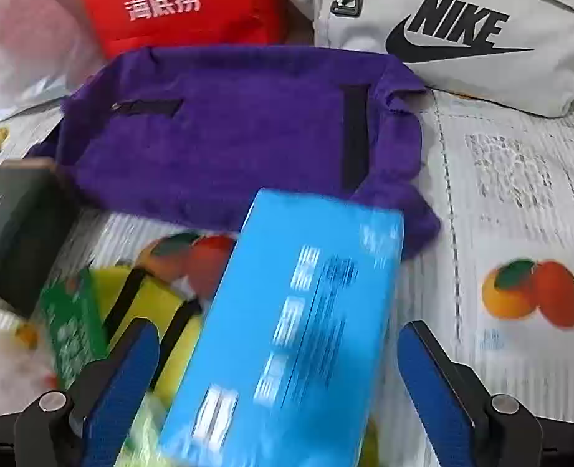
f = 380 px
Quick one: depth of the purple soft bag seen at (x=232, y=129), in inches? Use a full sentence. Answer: Seen from the camera, the purple soft bag seen at (x=232, y=129) lies at a depth of 13.5 inches.
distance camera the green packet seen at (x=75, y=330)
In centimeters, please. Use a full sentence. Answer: The distance from the camera to the green packet seen at (x=75, y=330) is 20.7 centimeters.
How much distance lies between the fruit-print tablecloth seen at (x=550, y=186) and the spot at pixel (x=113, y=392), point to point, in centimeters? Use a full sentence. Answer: Taking depth into account, the fruit-print tablecloth seen at (x=550, y=186) and the spot at pixel (x=113, y=392) are 33.9 centimeters apart.
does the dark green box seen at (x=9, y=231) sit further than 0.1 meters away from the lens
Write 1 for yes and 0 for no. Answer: 1
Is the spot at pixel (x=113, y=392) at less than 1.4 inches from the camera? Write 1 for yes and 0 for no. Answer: 0
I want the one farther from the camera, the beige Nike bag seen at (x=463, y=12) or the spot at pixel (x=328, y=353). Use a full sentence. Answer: Of the beige Nike bag seen at (x=463, y=12) and the spot at pixel (x=328, y=353), the more distant from the viewpoint is the beige Nike bag seen at (x=463, y=12).
